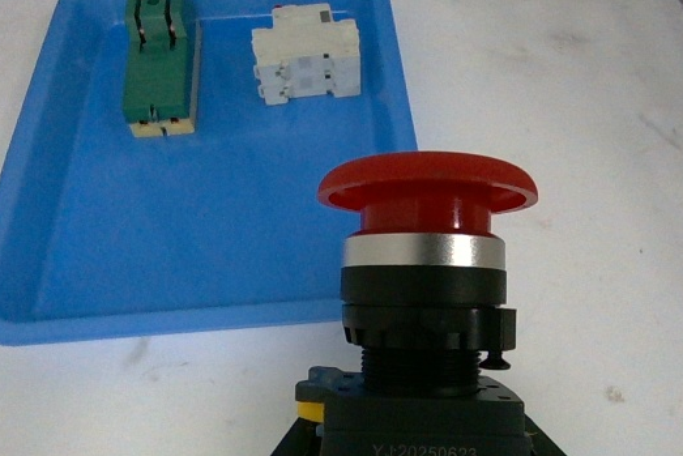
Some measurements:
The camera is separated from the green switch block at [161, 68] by 36.4 cm.
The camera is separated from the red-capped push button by 7.9 cm.
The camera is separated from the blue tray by 33.5 cm.
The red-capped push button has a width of 1.2 cm.
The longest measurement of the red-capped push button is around 3.4 cm.
